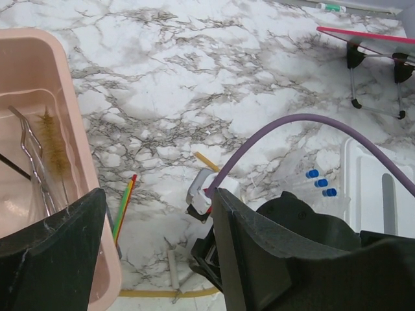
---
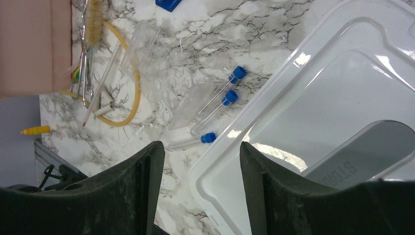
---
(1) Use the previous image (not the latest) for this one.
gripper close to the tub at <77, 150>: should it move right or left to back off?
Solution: right
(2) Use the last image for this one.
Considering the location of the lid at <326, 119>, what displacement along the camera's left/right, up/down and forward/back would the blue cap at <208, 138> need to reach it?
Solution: right by 0.108 m, then up by 0.024 m, then back by 0.080 m
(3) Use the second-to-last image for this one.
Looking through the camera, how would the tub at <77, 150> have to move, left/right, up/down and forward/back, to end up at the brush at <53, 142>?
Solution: left by 0.063 m, then up by 0.012 m, then forward by 0.090 m
